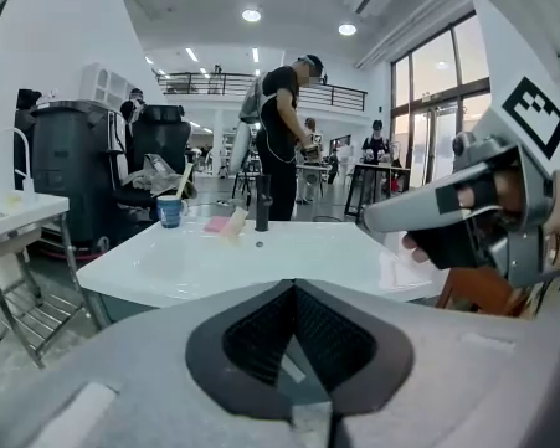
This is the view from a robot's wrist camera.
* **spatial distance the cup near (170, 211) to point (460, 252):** 2.1ft
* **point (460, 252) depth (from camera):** 0.4ft
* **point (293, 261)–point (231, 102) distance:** 20.9ft
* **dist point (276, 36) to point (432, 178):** 21.4ft
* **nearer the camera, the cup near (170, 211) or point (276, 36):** The cup near (170, 211)
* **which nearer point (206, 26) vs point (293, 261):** Point (293, 261)
